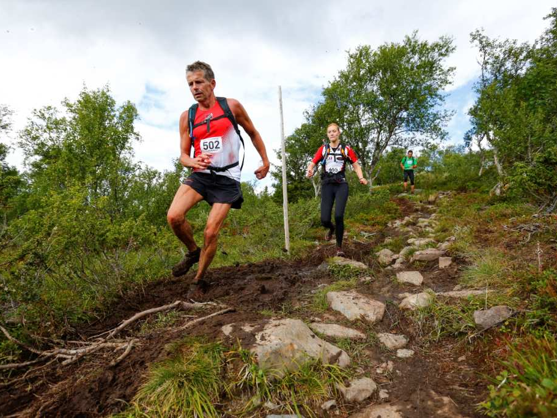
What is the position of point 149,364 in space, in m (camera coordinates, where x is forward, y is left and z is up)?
(1.79, 0.84, -1.02)

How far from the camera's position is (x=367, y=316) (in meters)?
2.60

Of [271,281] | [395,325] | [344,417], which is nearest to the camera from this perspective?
[344,417]

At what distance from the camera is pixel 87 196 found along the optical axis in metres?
3.65

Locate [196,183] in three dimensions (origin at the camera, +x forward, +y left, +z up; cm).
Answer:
(338, 101, 31)

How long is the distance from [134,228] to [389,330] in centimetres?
316

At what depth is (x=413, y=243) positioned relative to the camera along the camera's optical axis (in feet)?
16.8

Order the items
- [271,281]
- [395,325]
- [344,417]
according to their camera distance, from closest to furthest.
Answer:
[344,417] → [395,325] → [271,281]

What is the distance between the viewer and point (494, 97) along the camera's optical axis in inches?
512

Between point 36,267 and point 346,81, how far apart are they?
20.3m

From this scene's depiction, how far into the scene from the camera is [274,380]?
1721 millimetres

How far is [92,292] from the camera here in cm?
300

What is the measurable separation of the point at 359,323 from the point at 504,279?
56.0 inches

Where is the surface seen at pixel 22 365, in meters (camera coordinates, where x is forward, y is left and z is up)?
(1.78, 1.66, -1.02)

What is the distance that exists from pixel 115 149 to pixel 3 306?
53.8ft

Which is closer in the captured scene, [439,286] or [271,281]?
[439,286]

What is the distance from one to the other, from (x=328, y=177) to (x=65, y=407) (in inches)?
187

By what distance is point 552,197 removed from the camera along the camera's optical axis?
444 centimetres

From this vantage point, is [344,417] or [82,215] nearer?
[344,417]

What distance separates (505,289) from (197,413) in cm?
261

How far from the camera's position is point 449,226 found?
5.70 metres

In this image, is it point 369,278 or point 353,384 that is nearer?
point 353,384

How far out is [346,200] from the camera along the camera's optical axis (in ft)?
17.0
